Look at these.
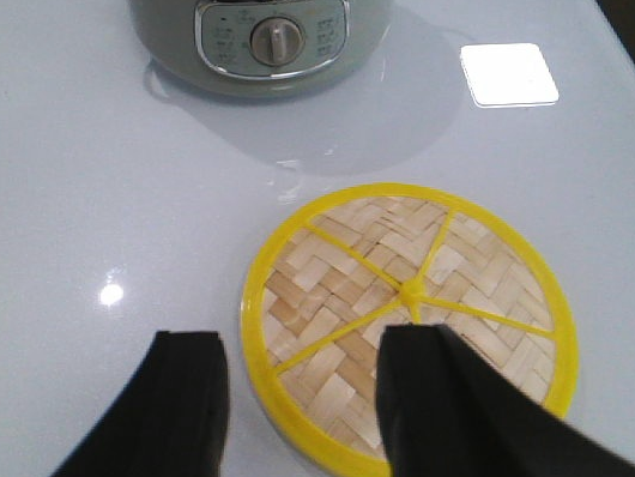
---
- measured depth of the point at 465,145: 20.4 inches
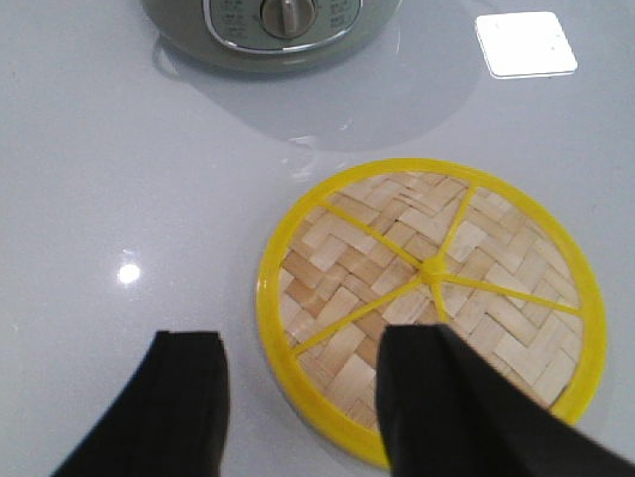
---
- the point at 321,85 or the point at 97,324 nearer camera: the point at 97,324
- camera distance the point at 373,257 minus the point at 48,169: -3.1 inches
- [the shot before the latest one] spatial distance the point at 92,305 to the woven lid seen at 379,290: 8.0 inches
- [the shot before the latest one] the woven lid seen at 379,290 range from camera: 15.4 inches
